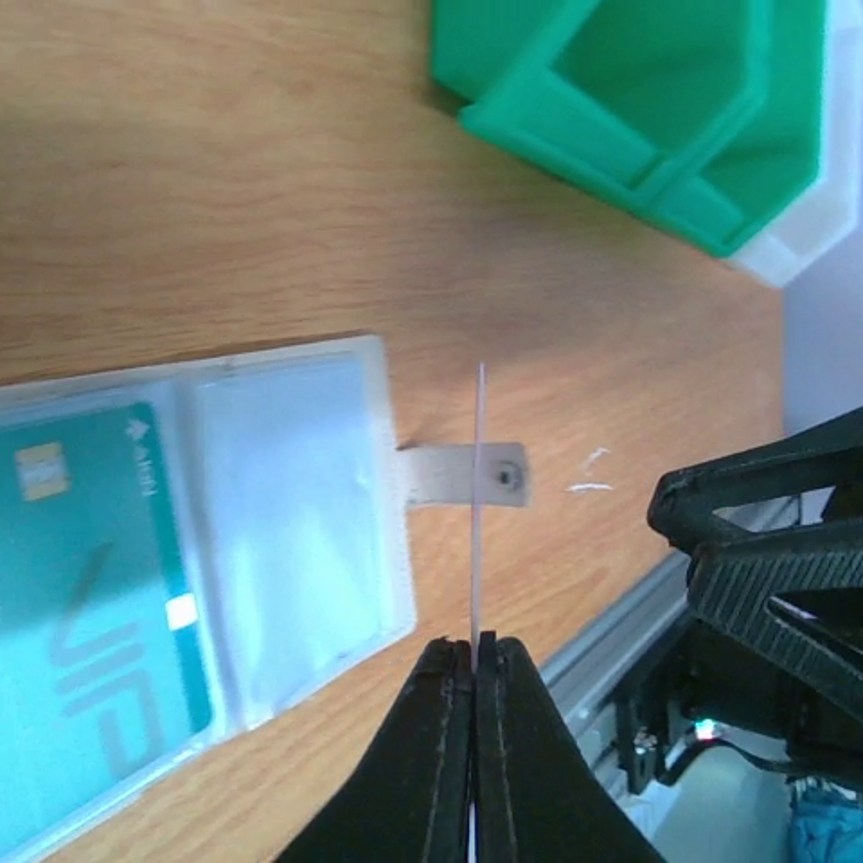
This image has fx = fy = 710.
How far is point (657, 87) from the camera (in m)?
0.297
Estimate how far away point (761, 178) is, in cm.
38.4
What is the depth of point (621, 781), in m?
0.390
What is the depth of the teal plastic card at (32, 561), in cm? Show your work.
Actual size ~ 8.6 cm
Edge pixels: (10, 426), (75, 809)
Size in the image = sqrt((75 - 10)**2 + (809 - 426)**2) = 388 px
Distance = focal length * actual size / size in the image = 710 * 8.6 / 388 = 15.7 cm
